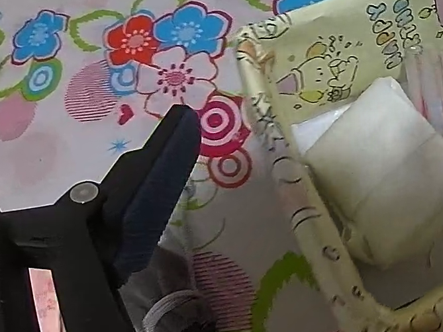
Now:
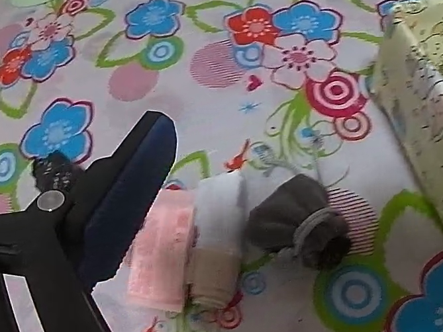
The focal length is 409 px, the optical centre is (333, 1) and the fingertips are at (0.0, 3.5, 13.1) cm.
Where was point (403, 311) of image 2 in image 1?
out of view
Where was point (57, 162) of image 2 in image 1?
out of view
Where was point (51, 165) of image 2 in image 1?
out of view
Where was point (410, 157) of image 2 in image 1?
[294, 211]
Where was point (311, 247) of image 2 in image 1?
out of view
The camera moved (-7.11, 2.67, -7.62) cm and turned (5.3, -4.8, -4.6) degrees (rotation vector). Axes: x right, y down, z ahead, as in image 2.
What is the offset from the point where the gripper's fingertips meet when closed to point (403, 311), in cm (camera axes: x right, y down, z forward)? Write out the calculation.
Match in image 1: out of view, so can't triangulate
Depth ≈ 19.0 cm
Right of the camera ≈ 4.2 cm
Down from the camera ≈ 18.6 cm
From the fingertips = (right, down, depth) - fingertips = (4.2, 18.6, 19.0) - (0.0, 3.5, 13.1) = (4.2, 15.1, 5.9) cm
Between the fingers? no
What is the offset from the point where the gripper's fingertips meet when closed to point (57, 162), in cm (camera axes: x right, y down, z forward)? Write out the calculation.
Match in image 1: out of view, so can't triangulate
Depth ≈ 23.7 cm
Right of the camera ≈ -20.6 cm
Down from the camera ≈ 12.0 cm
From the fingertips = (right, down, depth) - fingertips = (-20.6, 12.0, 23.7) - (0.0, 3.5, 13.1) = (-20.6, 8.5, 10.6) cm
Between the fingers? no
